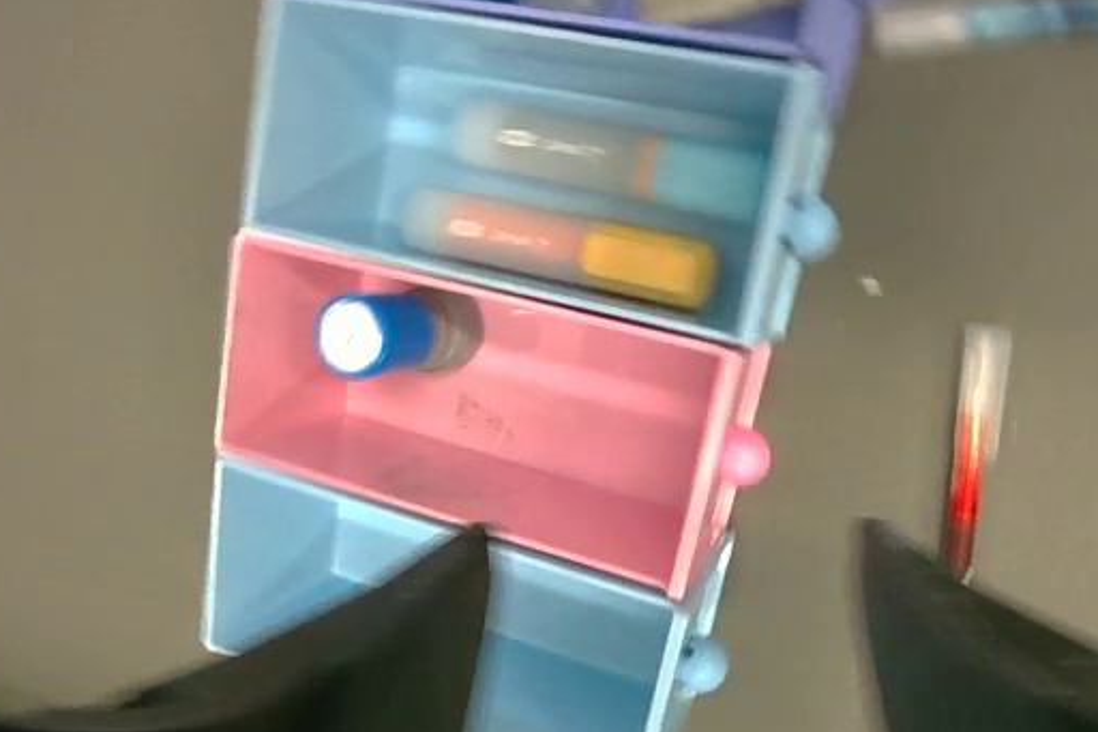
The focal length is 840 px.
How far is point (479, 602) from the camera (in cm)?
13.5
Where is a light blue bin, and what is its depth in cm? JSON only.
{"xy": [363, 80], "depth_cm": 29.6}
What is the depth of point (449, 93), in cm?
30.8
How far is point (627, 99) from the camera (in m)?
0.275
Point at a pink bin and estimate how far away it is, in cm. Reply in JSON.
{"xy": [592, 434], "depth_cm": 31.9}
